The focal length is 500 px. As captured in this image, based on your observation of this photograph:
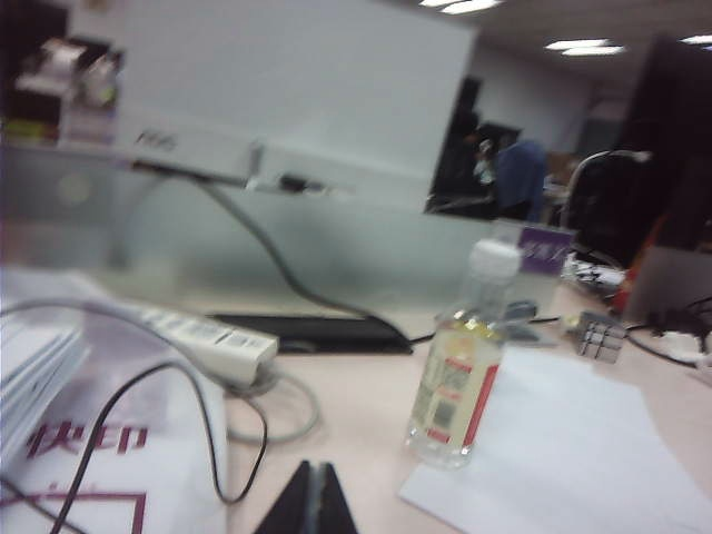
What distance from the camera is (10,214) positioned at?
571mm

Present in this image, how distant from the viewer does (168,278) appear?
0.669m

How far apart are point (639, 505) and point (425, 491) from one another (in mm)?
205

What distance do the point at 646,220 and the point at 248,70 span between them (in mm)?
923

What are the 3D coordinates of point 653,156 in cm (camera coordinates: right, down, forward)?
(63.3, -24.6, 111.5)

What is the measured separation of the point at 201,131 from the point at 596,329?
701 mm

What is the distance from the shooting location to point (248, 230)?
2.257 ft

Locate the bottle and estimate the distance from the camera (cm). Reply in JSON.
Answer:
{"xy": [458, 368], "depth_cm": 42.4}

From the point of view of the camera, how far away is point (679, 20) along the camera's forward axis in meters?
4.635

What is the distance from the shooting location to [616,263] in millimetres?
1206

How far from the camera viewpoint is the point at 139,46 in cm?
76.7

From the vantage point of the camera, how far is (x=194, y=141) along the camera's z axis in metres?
0.818

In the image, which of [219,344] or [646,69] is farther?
[646,69]

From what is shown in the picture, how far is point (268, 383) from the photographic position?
1.715 feet

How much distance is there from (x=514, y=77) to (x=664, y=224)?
5121 millimetres

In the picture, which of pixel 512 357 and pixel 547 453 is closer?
pixel 547 453

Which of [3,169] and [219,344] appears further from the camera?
[3,169]

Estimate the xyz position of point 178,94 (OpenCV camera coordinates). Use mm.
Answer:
(-292, -273, 794)
